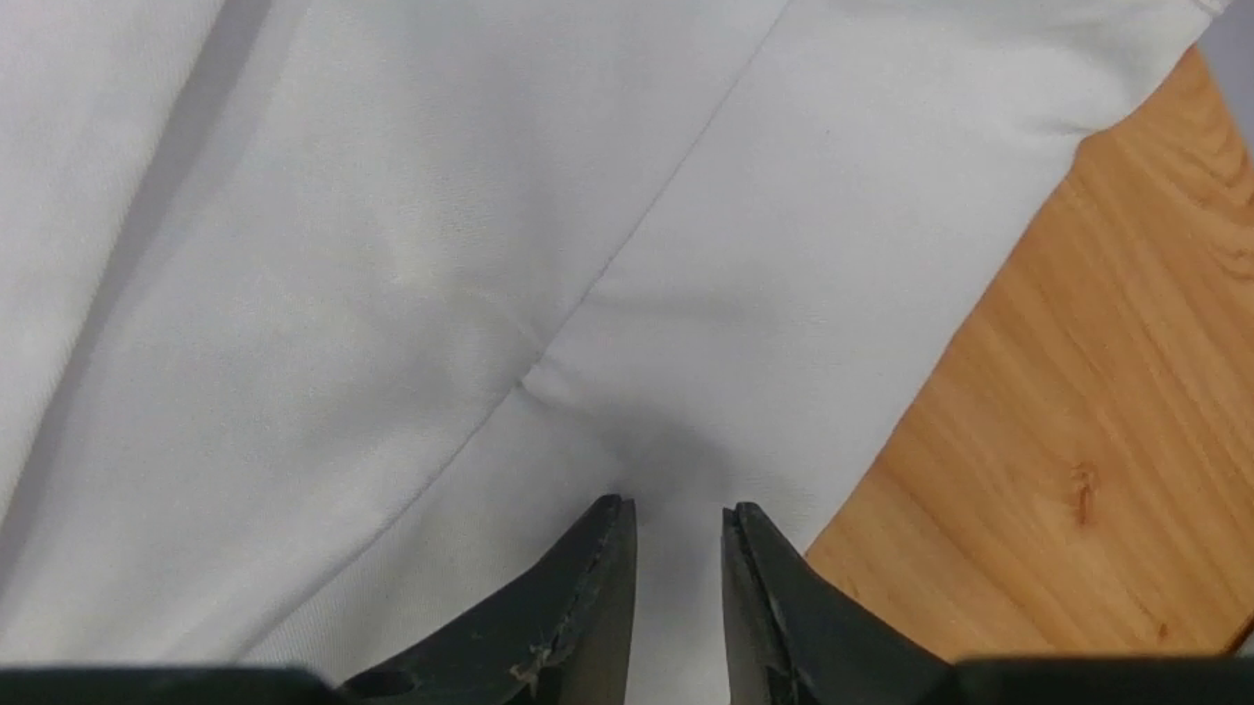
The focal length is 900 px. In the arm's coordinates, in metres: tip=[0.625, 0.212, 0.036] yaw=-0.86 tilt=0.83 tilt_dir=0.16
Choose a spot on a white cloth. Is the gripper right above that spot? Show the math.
White cloth: at (361, 232)
Where the gripper would land: (655, 505)
Error right in the picture ≈ -0.044 m
Error up in the picture ≈ 0.047 m
Picture right, in the arm's axes = (cos(yaw), sin(yaw)) = (cos(-0.86), sin(-0.86)) = (0.652, -0.758)
Picture up, in the arm's axes = (-sin(yaw), cos(yaw)) = (0.758, 0.652)
Move = error right × picture right + error up × picture up = -0.044 × (0.652, -0.758) + 0.047 × (0.758, 0.652) = (0.007, 0.064) m
Target = tip + move = (0.625, 0.212) + (0.007, 0.064) = (0.632, 0.276) m
Distance to move = √(0.007² + 0.064²) = 0.064 m
Lined up (within 0.02 m)? 0.064 ≥ 0.02, so no
